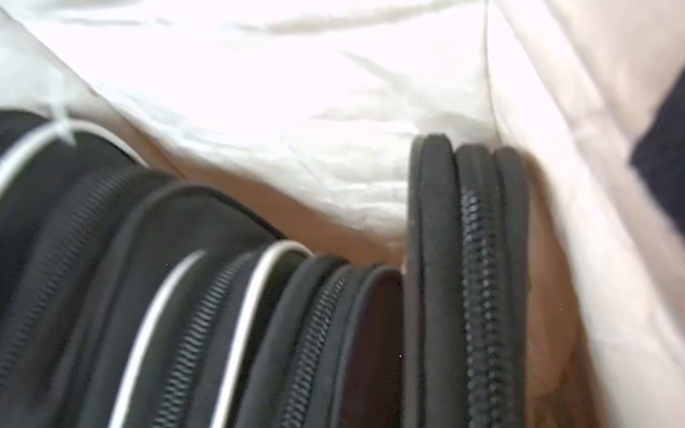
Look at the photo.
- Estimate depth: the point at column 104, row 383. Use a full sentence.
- Relative to the camera, the point at column 104, row 383 sits at a depth of 13 centimeters.
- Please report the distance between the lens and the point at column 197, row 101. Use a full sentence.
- The z-distance from the camera to the point at column 197, row 101 is 17 centimeters.
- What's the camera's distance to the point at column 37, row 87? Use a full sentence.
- In camera coordinates, the point at column 37, row 87 has a depth of 18 centimeters.
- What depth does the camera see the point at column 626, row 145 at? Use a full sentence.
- The distance between the lens and the point at column 626, row 145 is 7 centimeters.
